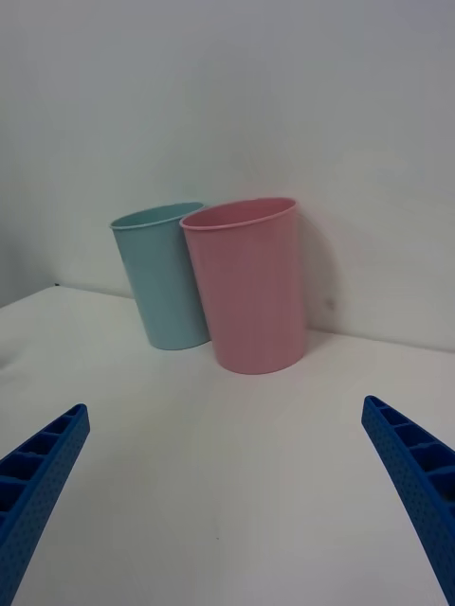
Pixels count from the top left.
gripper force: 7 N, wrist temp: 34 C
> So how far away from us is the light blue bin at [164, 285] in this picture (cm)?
59.3
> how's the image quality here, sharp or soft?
It's a bit soft and smeared, with dull, dim lighting.
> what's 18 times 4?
72
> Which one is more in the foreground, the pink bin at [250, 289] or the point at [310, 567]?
point at [310, 567]
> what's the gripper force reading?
7 N
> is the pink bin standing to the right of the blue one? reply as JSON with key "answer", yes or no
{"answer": "yes"}
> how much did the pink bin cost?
I can't tell its price from a photo.
